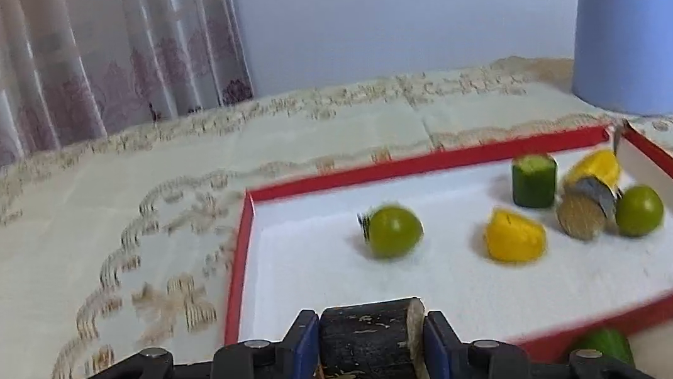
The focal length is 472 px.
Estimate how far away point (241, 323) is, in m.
0.247
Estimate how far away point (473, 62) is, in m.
1.227
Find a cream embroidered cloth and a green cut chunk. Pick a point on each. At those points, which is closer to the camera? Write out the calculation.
Cream embroidered cloth: pixel (62, 218), depth: about 42.6 cm
Green cut chunk: pixel (533, 182), depth: about 31.9 cm
Depths: 31.9 < 42.6
Answer: green cut chunk
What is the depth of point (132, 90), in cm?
96.6
